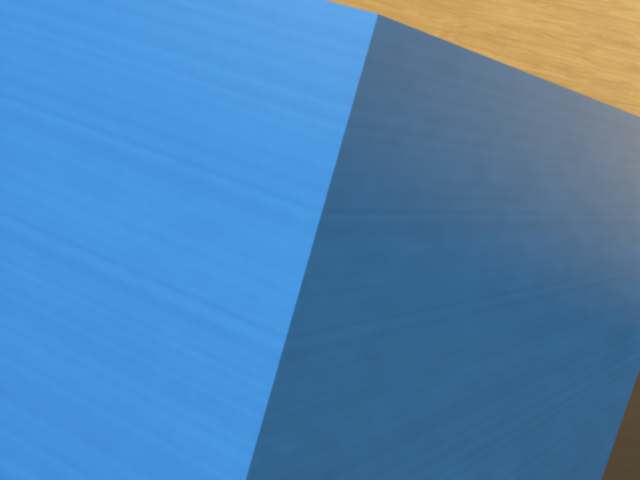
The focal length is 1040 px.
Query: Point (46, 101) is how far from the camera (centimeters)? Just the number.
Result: 16.2
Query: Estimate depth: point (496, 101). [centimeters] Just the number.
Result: 18.1
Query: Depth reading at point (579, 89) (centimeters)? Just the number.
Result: 274.8
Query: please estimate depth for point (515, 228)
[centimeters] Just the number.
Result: 21.4
